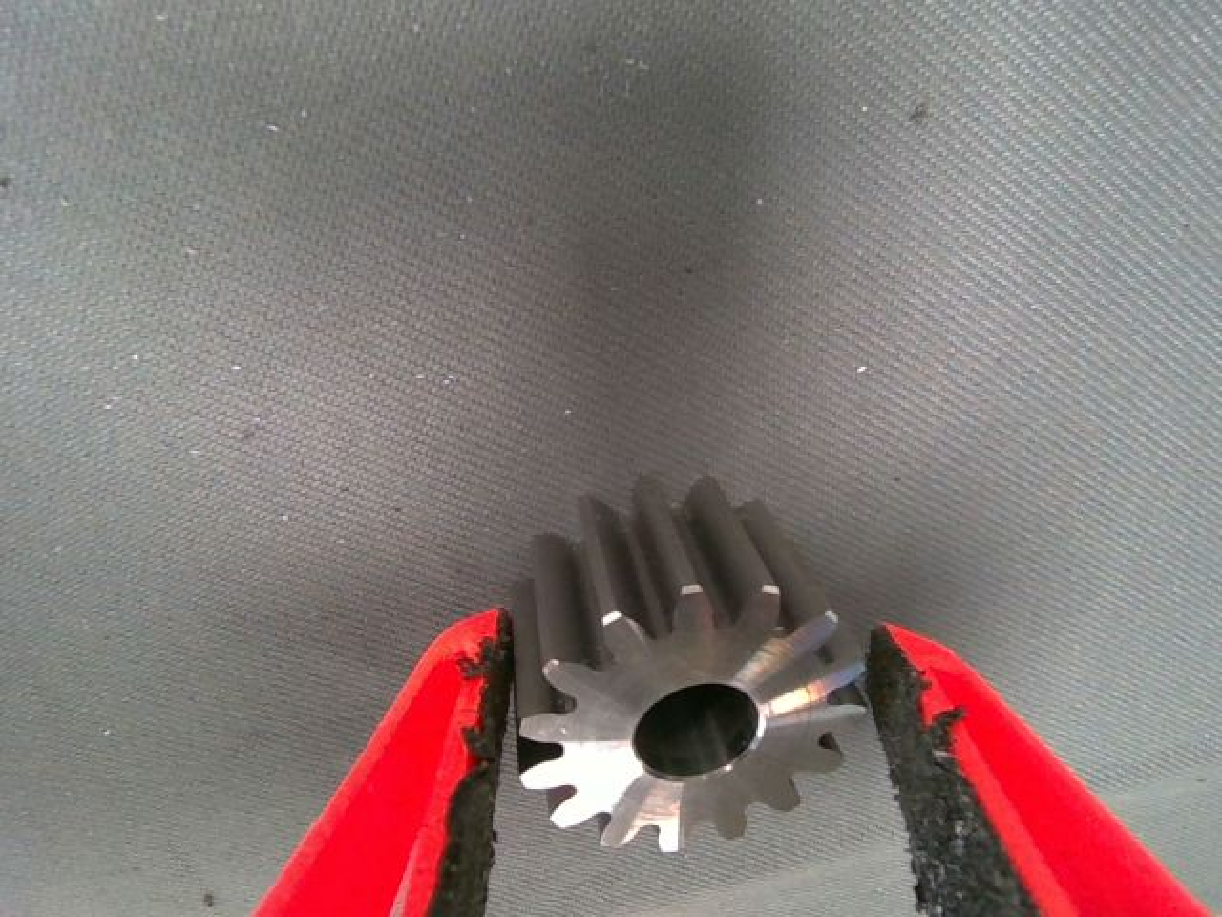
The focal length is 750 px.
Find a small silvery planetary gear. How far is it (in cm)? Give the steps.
Location: (684, 667)
Edges: (516, 671), (858, 656)
Span in pixels = sqrt((858 - 516)**2 + (671 - 656)**2) = 342 px
Physical span ~ 3.9 cm
Depth = focal length * physical span / span in pixels = 750 * 3.9 / 342 = 8.6 cm
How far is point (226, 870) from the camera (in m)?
0.116
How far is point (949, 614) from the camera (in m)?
0.118
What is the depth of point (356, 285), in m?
0.080
